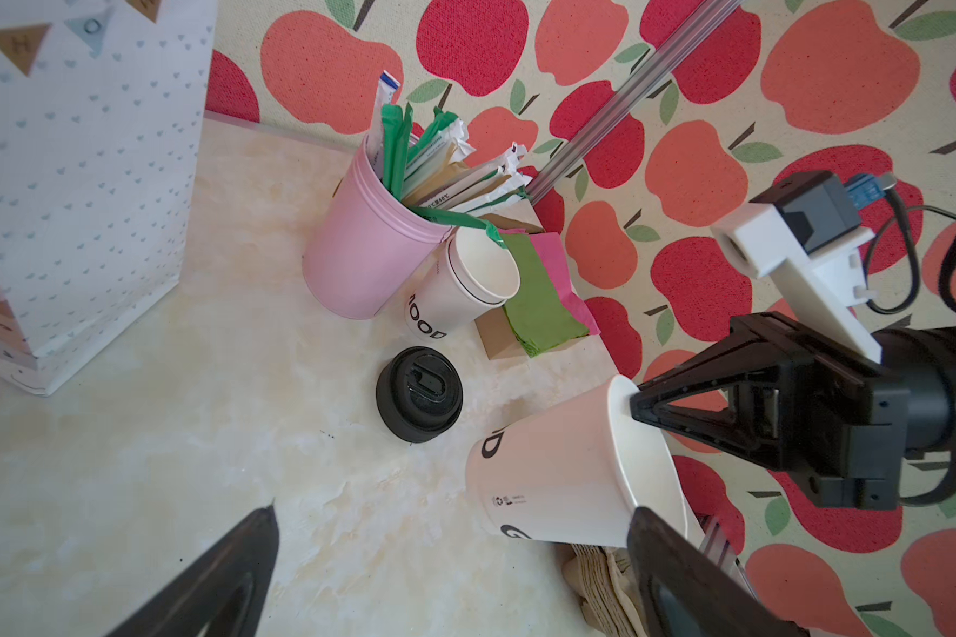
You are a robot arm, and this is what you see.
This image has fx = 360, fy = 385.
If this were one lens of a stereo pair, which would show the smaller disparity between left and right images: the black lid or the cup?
the black lid

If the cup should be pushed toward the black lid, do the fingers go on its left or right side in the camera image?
right

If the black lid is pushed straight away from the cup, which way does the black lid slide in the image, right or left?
left

